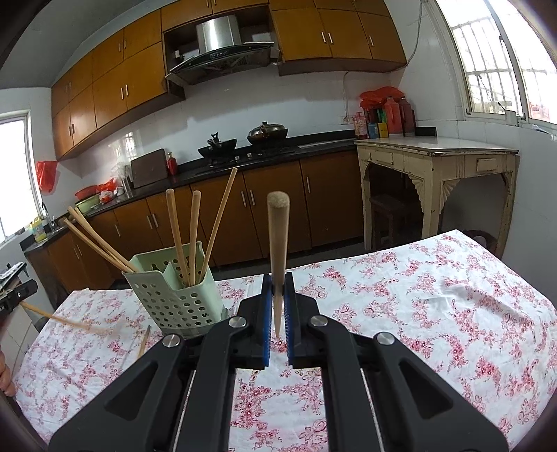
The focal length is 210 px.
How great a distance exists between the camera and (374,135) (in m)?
1.650

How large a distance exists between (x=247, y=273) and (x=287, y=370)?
4.447 feet

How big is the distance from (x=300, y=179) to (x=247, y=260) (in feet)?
2.387

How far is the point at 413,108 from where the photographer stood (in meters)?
1.454

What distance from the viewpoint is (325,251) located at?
5.373ft

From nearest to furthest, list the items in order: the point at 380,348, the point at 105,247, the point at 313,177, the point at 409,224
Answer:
the point at 380,348 → the point at 105,247 → the point at 409,224 → the point at 313,177

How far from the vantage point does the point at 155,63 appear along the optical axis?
1141mm

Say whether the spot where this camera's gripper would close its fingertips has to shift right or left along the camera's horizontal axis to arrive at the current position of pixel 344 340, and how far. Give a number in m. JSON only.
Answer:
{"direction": "right", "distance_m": 0.020}

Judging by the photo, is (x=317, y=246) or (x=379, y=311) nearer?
(x=379, y=311)

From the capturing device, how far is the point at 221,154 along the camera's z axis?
1497 mm

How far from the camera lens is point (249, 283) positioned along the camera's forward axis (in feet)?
1.398

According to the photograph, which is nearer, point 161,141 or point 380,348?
point 380,348

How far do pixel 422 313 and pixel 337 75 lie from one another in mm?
2080

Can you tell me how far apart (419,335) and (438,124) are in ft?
5.715

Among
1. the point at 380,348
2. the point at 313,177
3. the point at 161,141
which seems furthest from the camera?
the point at 161,141

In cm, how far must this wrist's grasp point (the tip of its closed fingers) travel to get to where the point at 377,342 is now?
7.8

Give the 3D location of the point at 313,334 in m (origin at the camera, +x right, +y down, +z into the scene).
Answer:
(0.013, 0.038, 0.068)

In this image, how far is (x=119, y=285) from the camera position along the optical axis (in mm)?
1606

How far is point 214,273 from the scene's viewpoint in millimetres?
1632

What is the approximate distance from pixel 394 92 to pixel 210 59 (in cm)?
157.9

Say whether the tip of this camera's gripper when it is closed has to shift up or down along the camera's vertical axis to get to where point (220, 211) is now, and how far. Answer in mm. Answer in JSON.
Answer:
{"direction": "up", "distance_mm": 57}

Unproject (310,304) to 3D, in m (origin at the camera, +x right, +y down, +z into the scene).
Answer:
(0.013, 0.033, 0.086)

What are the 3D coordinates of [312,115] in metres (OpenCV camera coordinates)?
(0.313, -0.997, 1.753)

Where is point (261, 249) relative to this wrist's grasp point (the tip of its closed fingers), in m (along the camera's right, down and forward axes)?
(-0.122, 0.137, 1.462)

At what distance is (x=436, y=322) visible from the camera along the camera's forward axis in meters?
0.234

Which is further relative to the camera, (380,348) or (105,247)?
(105,247)

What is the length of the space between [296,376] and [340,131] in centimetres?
199.1
